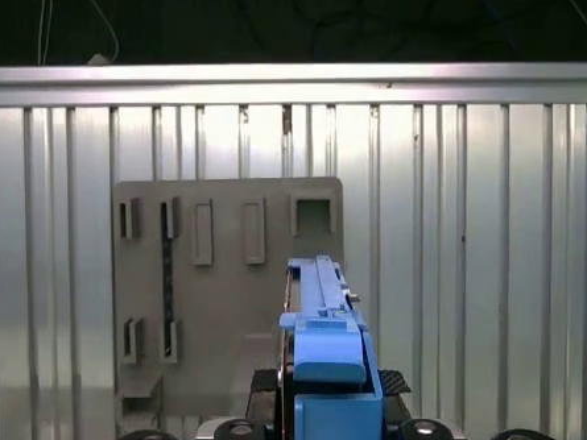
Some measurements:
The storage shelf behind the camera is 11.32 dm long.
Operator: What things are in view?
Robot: grey plate with slots, silvery metal surface, gripper, cables
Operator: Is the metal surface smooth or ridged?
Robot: The metal surface is ridged, with long parallel grooves.
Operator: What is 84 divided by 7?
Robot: 84 divided by 7 is 12.
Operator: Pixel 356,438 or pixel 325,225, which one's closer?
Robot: Pixel 356,438 is in front.
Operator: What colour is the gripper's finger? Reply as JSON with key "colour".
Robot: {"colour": "blue"}
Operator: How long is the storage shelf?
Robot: The storage shelf is 11.32 dm long.
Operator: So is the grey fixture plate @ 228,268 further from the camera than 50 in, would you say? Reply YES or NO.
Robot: NO
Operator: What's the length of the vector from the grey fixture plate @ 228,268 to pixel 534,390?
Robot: My estimate is 12.1 in.
